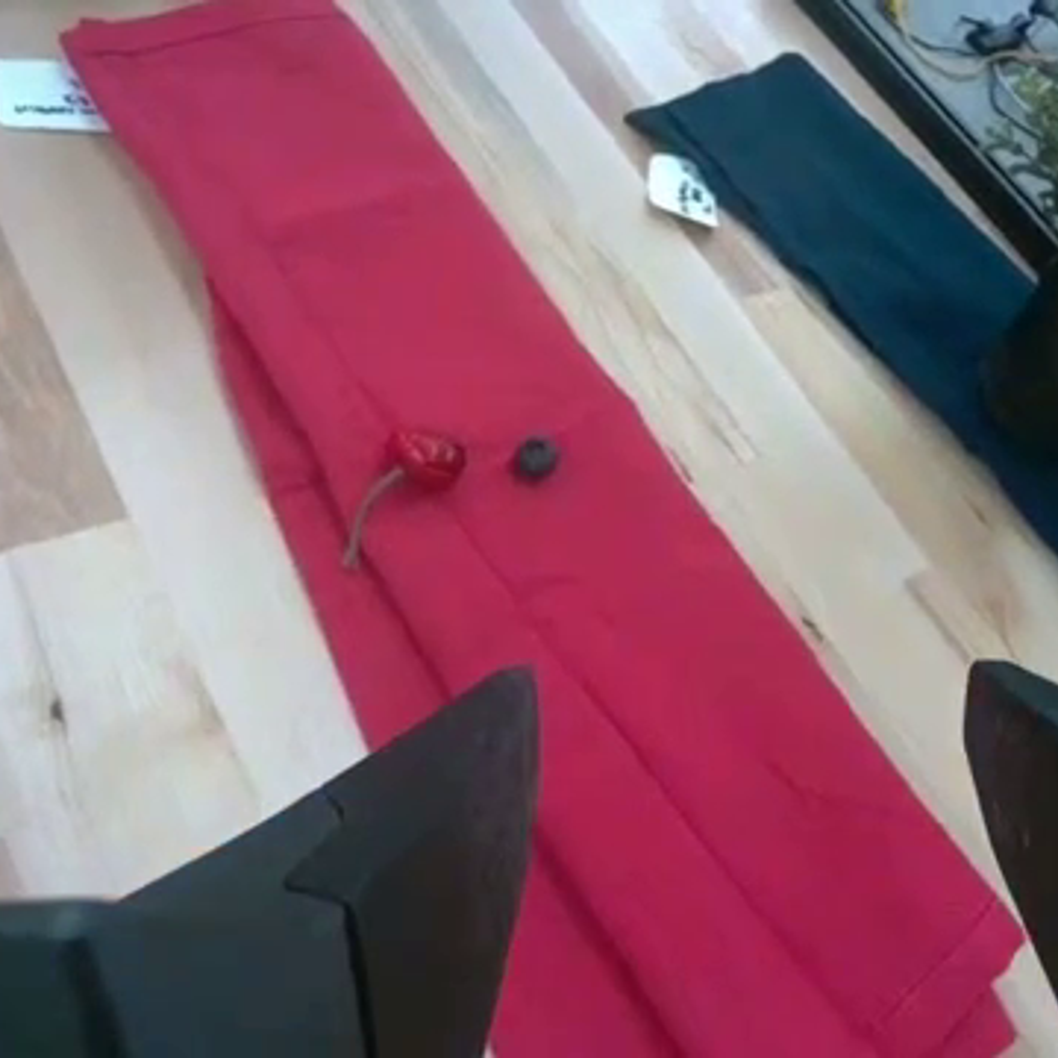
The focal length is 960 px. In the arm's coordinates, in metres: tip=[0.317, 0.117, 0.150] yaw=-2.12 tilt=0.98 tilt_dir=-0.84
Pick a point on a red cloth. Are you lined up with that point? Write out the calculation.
Red cloth: pixel (574, 559)
Spot straight below the gripper: (447, 931)
Error right in the picture ≈ 0.030 m
Error up in the picture ≈ 0.117 m
Picture right, in the arm's axes = (cos(yaw), sin(yaw)) = (cos(-2.12), sin(-2.12)) = (-0.522, -0.853)
Picture up, in the arm's axes = (-sin(yaw), cos(yaw)) = (0.853, -0.522)
Move = error right * picture right + error up * picture up = 0.030 * (-0.522, -0.853) + 0.117 * (0.853, -0.522) = (0.084, -0.087) m
Target = tip + move = (0.317, 0.117) + (0.084, -0.087) = (0.401, 0.030) m
Length of the move = sqrt(0.084^2 + (-0.087)^2) = 0.121 m
Lined up (within 0.02 m)? 0.121 >= 0.02, so no
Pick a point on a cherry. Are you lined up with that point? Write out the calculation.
Cherry: pixel (421, 459)
Spot straight below the gripper: (447, 931)
Error right in the picture ≈ -0.026 m
Error up in the picture ≈ 0.132 m
Picture right, in the arm's axes = (cos(yaw), sin(yaw)) = (cos(-2.12), sin(-2.12)) = (-0.522, -0.853)
Picture up, in the arm's axes = (-sin(yaw), cos(yaw)) = (0.853, -0.522)
Move = error right * picture right + error up * picture up = -0.026 * (-0.522, -0.853) + 0.132 * (0.853, -0.522) = (0.126, -0.047) m
Target = tip + move = (0.317, 0.117) + (0.126, -0.047) = (0.443, 0.070) m
Length of the move = sqrt(0.126^2 + (-0.047)^2) = 0.134 m
Lined up (within 0.02 m)? 0.134 >= 0.02, so no
